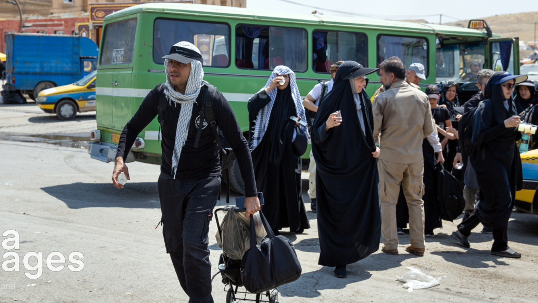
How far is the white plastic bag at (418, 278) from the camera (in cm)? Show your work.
Endpoints: (396, 276), (440, 279)
Real span ≈ 36.8 cm
Span in pixels = √((440 − 396)² + (279 − 276)²) = 44 px
Focal length ≈ 620 px
Distance from the camera = focal length × real span ÷ span in pixels = 620 × 36.8 ÷ 44 = 518.5 cm
